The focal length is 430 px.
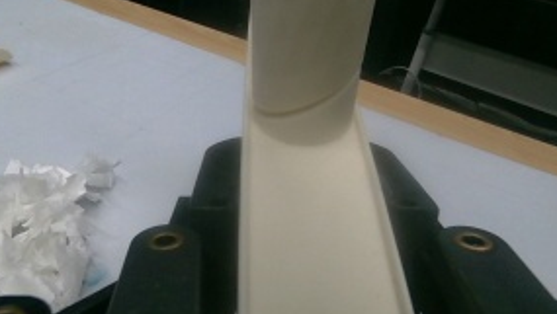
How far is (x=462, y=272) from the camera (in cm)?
6.5

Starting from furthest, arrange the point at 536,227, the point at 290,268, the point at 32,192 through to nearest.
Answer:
1. the point at 536,227
2. the point at 32,192
3. the point at 290,268

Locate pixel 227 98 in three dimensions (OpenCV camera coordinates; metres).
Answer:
(-0.045, -0.052, 0.374)

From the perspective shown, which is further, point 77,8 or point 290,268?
point 77,8

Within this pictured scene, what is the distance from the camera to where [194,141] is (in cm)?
31.6

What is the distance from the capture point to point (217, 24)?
164.2 centimetres

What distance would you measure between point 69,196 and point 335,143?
0.204 m

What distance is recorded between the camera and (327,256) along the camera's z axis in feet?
0.244

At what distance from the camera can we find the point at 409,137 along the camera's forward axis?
365 mm

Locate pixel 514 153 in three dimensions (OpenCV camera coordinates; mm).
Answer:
(219, -4, 402)

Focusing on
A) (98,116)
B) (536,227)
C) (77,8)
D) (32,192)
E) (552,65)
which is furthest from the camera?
(552,65)

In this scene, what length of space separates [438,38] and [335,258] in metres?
1.629

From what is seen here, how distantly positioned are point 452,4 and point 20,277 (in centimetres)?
156.2

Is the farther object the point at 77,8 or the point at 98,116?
the point at 77,8

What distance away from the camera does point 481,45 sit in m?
1.488

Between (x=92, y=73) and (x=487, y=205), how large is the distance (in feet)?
1.119

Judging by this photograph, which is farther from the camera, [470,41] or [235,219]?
[470,41]

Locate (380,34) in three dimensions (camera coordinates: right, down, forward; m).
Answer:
(0.390, -0.475, 1.661)

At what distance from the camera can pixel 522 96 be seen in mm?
1505

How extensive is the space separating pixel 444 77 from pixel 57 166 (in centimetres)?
156.7

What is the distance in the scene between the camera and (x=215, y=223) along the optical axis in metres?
0.080

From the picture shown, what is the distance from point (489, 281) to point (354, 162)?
3.6 cm

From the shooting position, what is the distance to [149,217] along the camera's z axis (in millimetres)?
249
